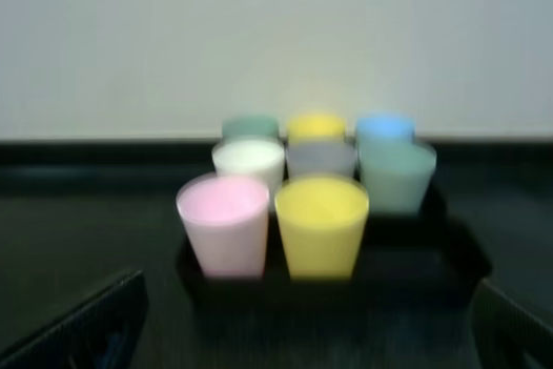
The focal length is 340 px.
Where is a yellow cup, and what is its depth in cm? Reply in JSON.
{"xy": [321, 201], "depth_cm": 30.3}
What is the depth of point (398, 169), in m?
0.389
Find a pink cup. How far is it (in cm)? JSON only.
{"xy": [222, 203], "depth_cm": 32.4}
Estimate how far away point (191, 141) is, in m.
0.522
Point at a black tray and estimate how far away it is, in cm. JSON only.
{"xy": [423, 264], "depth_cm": 33.6}
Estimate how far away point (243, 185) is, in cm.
31.9
